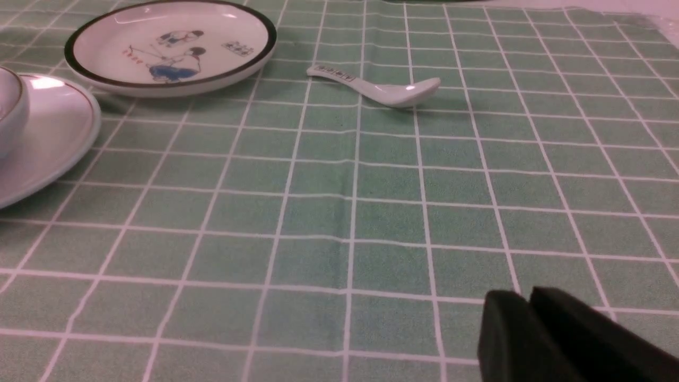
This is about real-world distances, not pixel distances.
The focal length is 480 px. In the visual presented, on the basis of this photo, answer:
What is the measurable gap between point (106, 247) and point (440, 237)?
0.206m

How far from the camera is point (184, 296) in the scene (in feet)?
0.882

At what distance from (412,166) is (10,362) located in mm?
268

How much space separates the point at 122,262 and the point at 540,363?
0.856 feet

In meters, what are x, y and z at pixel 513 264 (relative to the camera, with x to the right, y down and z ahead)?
(0.100, 0.039, 0.294)

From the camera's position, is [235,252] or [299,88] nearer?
[235,252]

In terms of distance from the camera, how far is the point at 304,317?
0.261 metres

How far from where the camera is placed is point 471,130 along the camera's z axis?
1.302ft

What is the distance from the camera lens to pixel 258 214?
318 millimetres

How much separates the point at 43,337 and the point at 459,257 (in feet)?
0.763

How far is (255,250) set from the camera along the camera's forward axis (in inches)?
11.62

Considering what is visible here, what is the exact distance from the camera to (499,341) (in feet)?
0.293

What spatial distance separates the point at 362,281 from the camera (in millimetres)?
280

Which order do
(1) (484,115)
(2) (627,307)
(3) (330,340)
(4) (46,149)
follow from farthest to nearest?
(1) (484,115) > (4) (46,149) > (2) (627,307) > (3) (330,340)

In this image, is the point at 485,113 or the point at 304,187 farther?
the point at 485,113

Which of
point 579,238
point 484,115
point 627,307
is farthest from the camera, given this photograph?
point 484,115

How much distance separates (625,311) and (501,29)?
1.211 ft

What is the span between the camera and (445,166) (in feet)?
1.186

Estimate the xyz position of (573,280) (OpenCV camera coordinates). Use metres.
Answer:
(0.133, 0.048, 0.286)

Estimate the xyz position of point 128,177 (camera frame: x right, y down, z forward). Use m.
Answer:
(-0.156, -0.016, 0.341)

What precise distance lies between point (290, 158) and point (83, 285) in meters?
0.160

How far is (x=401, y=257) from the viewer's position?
0.966 feet

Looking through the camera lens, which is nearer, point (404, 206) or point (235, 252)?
point (235, 252)
